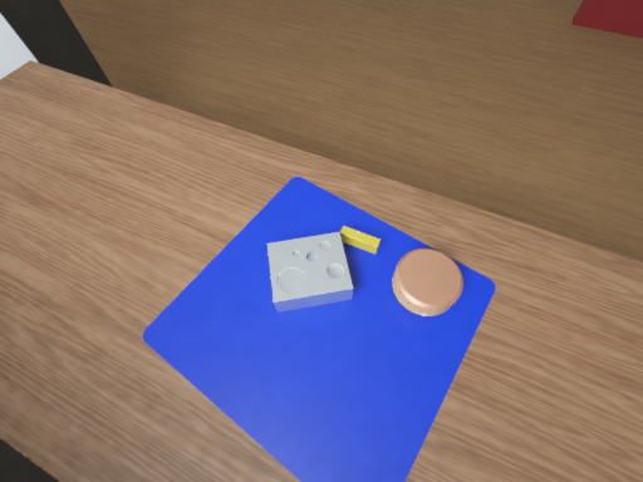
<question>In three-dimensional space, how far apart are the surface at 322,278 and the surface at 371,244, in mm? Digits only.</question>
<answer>91</answer>
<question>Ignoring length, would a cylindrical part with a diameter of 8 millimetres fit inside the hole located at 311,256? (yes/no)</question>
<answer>yes</answer>
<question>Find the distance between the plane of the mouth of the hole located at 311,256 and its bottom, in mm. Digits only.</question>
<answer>13</answer>
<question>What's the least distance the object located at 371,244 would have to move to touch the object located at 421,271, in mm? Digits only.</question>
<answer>36</answer>
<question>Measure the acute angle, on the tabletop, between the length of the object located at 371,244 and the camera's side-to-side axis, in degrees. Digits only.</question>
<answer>25</answer>
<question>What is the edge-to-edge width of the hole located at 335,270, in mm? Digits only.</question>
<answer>22</answer>
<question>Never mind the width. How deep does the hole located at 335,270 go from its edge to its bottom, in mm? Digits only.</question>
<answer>10</answer>
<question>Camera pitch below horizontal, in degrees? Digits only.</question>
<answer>59</answer>
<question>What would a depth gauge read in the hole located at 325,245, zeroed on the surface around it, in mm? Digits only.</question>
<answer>5</answer>
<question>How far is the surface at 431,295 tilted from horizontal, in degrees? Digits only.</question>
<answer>0</answer>
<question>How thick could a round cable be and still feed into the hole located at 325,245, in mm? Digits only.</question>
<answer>15</answer>
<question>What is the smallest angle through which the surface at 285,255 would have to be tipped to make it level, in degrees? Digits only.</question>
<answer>0</answer>
